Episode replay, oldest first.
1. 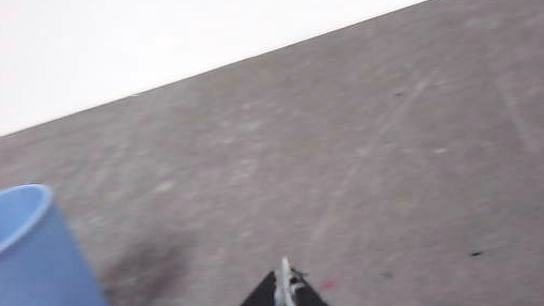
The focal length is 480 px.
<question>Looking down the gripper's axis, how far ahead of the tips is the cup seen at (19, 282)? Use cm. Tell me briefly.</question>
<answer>Close to 10.2 cm.</answer>
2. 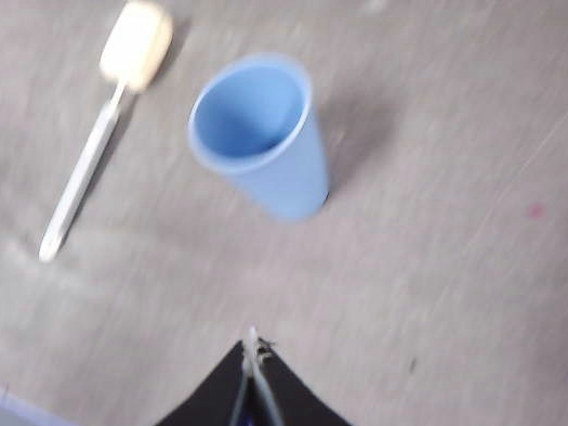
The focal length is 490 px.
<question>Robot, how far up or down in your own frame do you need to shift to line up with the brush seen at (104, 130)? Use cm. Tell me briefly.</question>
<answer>I'd say 1.3 cm up.</answer>
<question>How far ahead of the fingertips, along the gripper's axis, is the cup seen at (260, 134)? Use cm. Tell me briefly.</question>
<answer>27.5 cm ahead.</answer>
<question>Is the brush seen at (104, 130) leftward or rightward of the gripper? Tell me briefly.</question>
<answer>I'm going with left.</answer>
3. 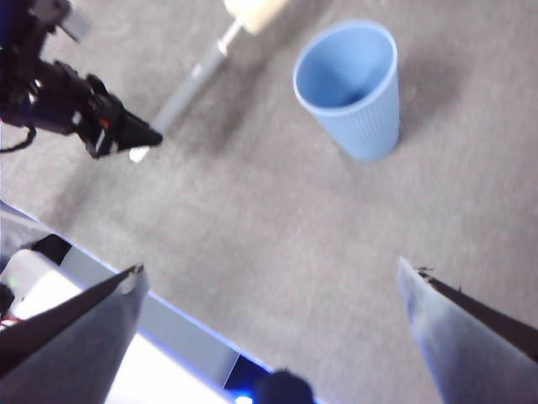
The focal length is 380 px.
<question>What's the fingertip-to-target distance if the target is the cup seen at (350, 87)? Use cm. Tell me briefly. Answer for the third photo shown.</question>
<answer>About 27.8 cm.</answer>
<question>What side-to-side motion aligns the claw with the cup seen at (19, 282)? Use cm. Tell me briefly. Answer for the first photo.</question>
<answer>Just about 13.7 cm to the left.</answer>
